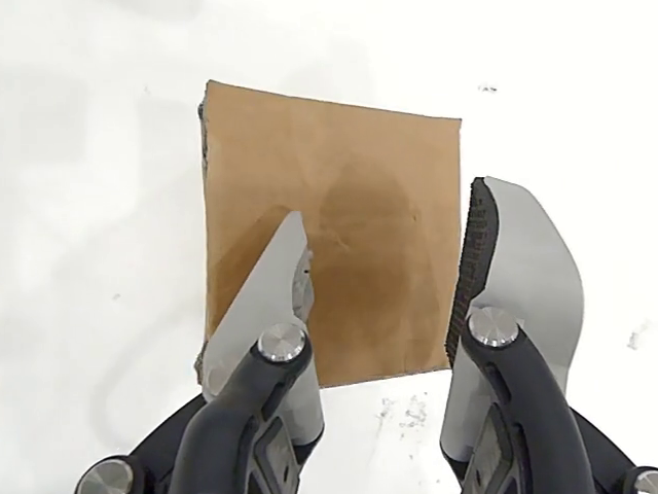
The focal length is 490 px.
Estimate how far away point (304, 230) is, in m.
0.132
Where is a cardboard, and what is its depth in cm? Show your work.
Position in the image: (374, 180)
Opposite edges: (331, 103), (331, 385)
Span in the image = 385 - 103 = 282 px
Actual span ≈ 7.9 cm
Depth = focal length * actual span / span in the image = 490 * 7.9 / 282 = 13.7 cm
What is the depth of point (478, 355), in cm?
8.1
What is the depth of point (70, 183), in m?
0.204
